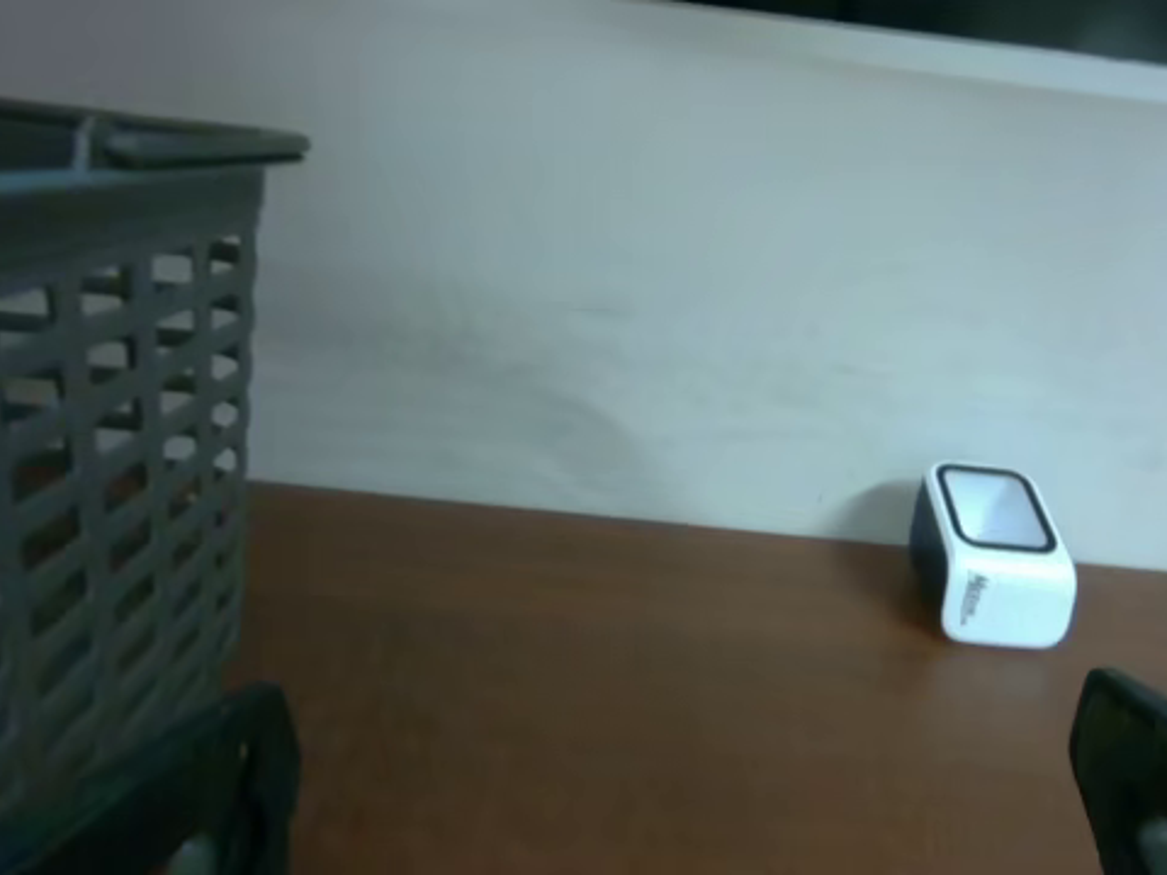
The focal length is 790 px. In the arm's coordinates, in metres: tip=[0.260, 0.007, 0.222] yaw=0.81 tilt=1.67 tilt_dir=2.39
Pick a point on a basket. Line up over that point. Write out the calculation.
Basket: pixel (86, 207)
Spot straight below the gripper: below the image
Gap right in the image ≈ -0.166 m
Gap up in the image ≈ 0.140 m
Image right, in the arm's axes = (cos(yaw), sin(yaw)) = (cos(0.81), sin(0.81)) = (0.689, 0.724)
Image up, in the arm's axes = (-sin(yaw), cos(yaw)) = (-0.724, 0.689)
Move = gap right × image right + gap up × image up = -0.166 × (0.689, 0.724) + 0.140 × (-0.724, 0.689) = (-0.216, -0.024) m
Target = tip + move = (0.260, 0.007) + (-0.216, -0.024) = (0.044, -0.017) m
Length of the move = √((-0.216)² + (-0.024)²) = 0.217 m
Lined up to begin with (within 0.02 m)? 0.217 ≥ 0.02, so no
